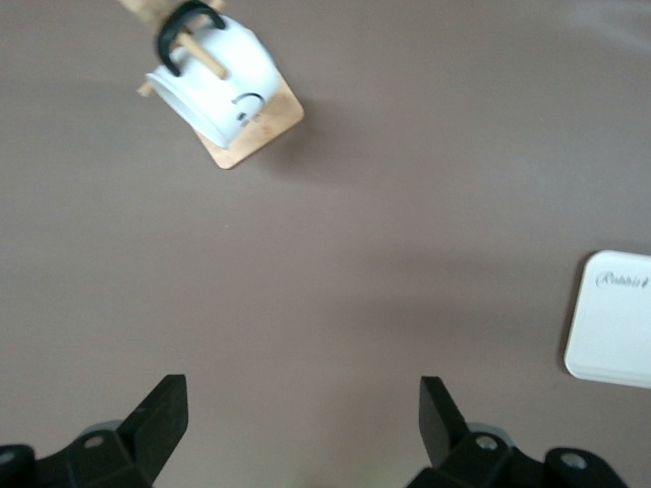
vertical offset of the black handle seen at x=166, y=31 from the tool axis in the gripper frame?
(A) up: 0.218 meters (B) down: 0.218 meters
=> (A) up: 0.218 meters
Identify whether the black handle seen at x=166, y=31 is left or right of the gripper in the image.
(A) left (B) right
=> (A) left
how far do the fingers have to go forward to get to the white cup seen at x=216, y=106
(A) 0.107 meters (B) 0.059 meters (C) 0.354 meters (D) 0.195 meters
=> (D) 0.195 meters
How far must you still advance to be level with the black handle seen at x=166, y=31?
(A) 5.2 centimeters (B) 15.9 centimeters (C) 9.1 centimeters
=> (B) 15.9 centimeters
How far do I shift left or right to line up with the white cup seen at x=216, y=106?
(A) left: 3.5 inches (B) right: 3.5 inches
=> (A) left: 3.5 inches
